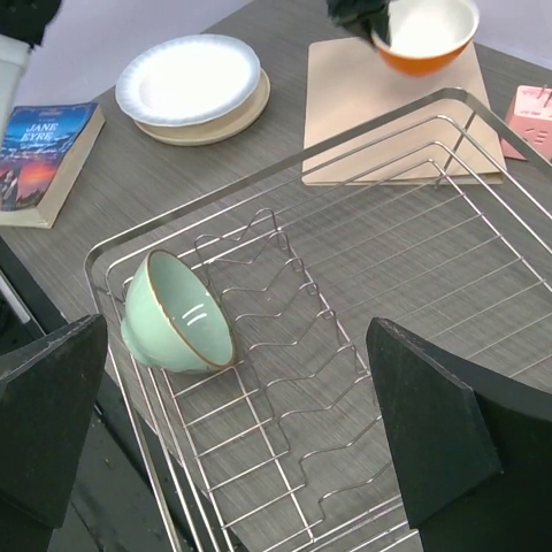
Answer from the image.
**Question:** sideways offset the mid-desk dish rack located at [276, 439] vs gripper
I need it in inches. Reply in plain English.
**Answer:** Taken left-right from the claw, the mid-desk dish rack located at [276, 439] is located 1.3 inches right.

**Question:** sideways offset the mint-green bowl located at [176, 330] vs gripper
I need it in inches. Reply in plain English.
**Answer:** Taken left-right from the claw, the mint-green bowl located at [176, 330] is located 1.9 inches left.

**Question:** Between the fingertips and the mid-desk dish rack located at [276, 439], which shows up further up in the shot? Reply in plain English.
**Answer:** The fingertips are further up in the shot.

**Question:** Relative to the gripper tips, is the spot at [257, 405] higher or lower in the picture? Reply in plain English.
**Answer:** In the picture, the spot at [257, 405] appears lower than the gripper tips.

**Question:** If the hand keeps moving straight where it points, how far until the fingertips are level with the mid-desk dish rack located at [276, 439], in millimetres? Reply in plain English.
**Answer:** Along the gripper's pointing direction, the mid-desk dish rack located at [276, 439] lies ahead of the fingertips by 64 millimetres.

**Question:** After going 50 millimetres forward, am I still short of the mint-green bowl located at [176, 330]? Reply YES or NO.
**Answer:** YES

